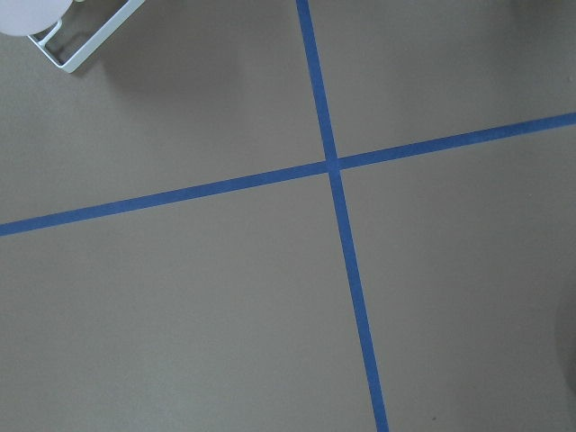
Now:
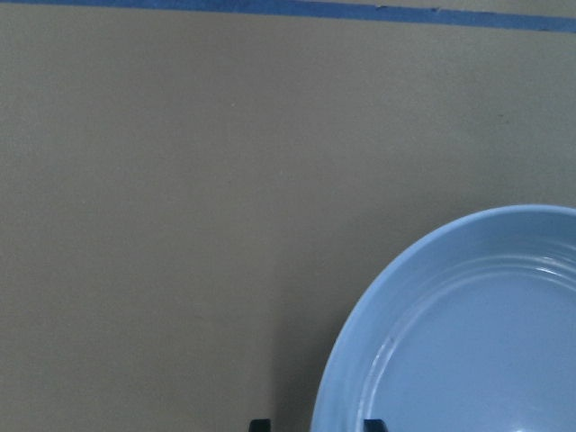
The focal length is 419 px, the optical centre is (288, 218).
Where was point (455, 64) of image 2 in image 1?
out of view
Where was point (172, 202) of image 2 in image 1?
[506, 255]
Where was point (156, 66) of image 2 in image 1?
[483, 178]
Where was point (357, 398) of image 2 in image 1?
out of view
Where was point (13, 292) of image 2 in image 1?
[441, 310]
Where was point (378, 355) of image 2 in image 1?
out of view
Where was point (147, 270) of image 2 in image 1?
[501, 291]
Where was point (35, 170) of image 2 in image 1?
[435, 250]
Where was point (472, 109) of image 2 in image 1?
out of view
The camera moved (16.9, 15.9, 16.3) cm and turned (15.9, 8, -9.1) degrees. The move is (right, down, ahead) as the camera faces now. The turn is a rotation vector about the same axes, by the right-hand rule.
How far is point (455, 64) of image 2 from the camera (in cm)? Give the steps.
Same point in image 1: out of view, so can't triangulate
Depth by eye ≈ 21.8 cm
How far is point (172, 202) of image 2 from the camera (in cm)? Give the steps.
Same point in image 1: (506, 255)
Lens distortion: small
Without the rotation = (506, 255) rotated by (-15.9, -8, 9.1) degrees = (432, 403)
Parallax in x = 432 - 172 = 260 px
Pixels from centre = 432 - 288 = 144 px
Depth = (focal length × move right - pixels from centre × move ahead) / parallax = (419 × 16.9 - 144 × 16.3) / 260 = (7081.1 - 2347.2) / 260 = 4733.9 / 260 = 18.2 cm
